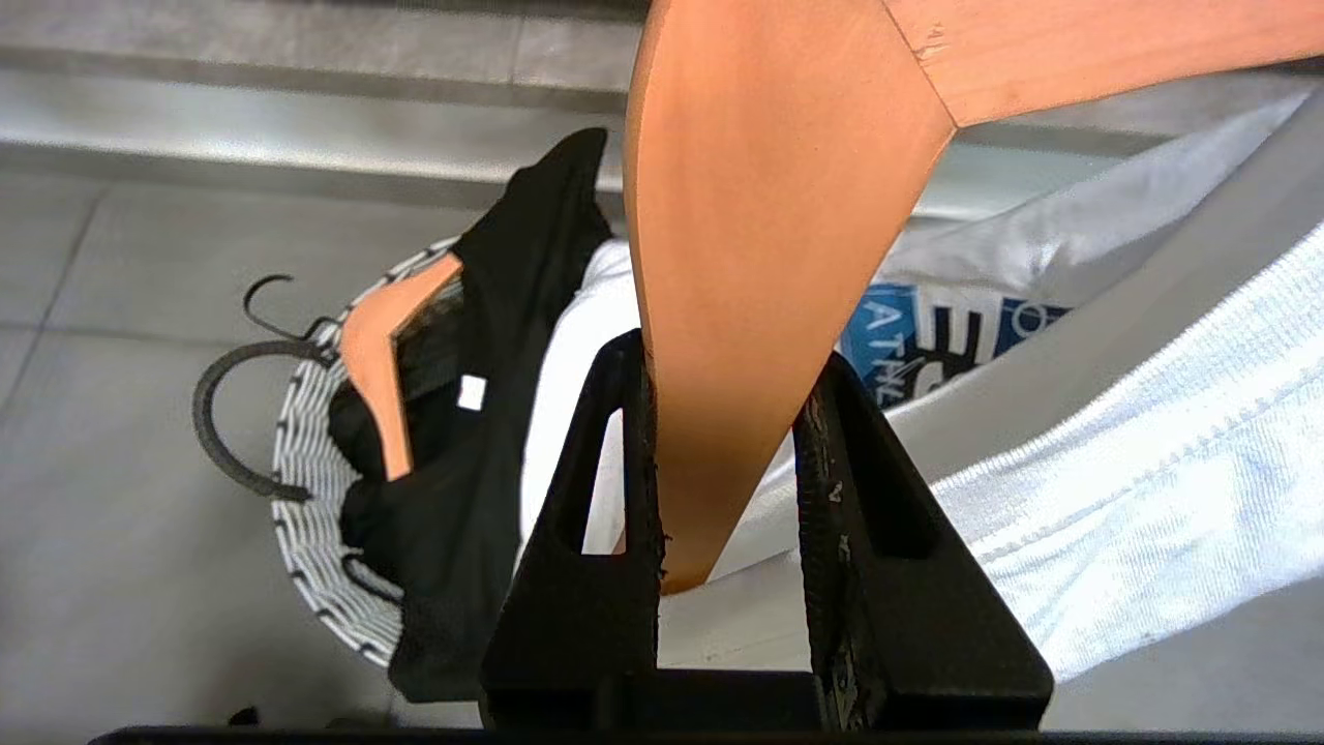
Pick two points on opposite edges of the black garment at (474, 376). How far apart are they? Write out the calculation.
Actual span ≈ 40.6 cm
Edges: (389, 674), (536, 165)
Apparent span = √((536 − 389)² + (674 − 165)²) = 530 px
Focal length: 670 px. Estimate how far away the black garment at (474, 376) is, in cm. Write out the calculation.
Distance = focal length × actual span ÷ apparent span = 670 × 40.6 ÷ 530 = 51.3 cm
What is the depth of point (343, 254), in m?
0.941
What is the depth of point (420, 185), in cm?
91.8
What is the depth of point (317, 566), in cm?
51.6
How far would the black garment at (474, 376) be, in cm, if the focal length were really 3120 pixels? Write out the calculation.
Distance = focal length × actual span ÷ apparent span = 3120 × 40.6 ÷ 530 = 239.0 cm
